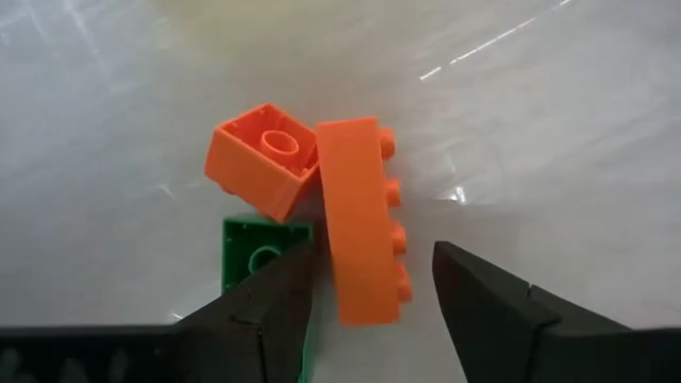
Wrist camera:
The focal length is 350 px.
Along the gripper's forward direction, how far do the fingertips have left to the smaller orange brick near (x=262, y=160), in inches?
about 0.2 in
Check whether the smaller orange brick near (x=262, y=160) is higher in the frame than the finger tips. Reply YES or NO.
YES
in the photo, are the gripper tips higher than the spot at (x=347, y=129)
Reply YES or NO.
NO
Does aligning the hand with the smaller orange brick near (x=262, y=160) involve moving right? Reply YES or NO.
NO
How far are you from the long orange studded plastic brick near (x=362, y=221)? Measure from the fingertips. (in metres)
about 0.012 m
